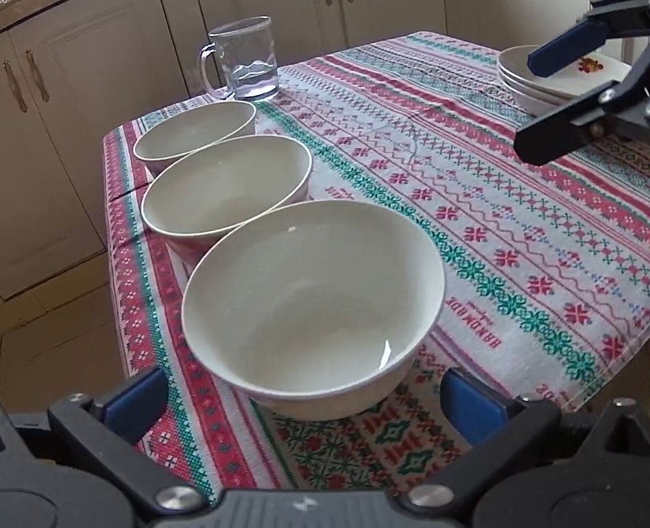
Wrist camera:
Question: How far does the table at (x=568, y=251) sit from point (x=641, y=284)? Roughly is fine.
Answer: I get 0.05 m.

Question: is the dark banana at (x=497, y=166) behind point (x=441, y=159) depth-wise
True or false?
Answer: The camera can't see the dark banana from here.

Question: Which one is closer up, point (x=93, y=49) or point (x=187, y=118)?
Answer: Point (x=187, y=118) is closer.

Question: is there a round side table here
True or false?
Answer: False

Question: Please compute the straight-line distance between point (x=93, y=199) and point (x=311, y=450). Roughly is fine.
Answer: 1.07 m

